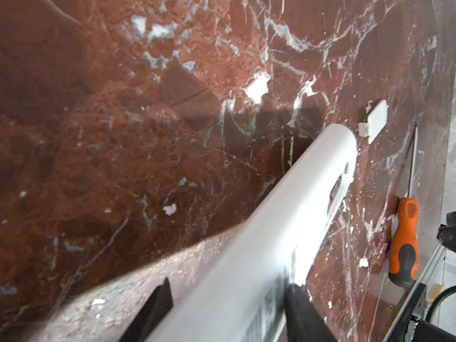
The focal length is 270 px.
the orange screwdriver sideways distance from gripper (centimeters; count right as positive):
22.1
gripper advance to level with the orange screwdriver (centimeters):
17.9
